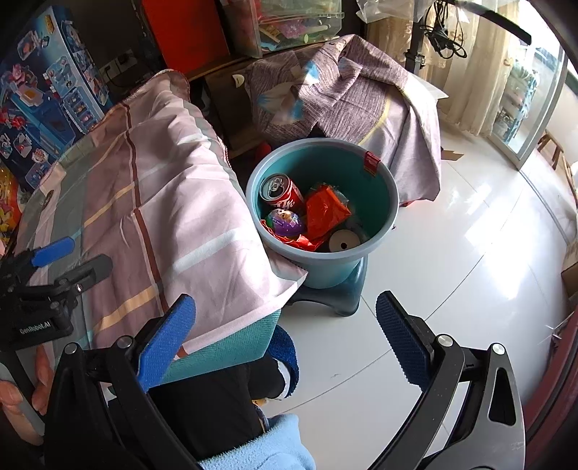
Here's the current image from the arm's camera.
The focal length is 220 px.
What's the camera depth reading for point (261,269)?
~218 mm.
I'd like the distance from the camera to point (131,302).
~205 mm.
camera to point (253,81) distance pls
~418 mm.
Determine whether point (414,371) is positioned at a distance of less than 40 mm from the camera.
Nope.
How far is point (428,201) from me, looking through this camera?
~778 mm.
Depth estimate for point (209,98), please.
~583 mm.
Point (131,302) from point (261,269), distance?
~163 mm.
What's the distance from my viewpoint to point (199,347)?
~167 mm.
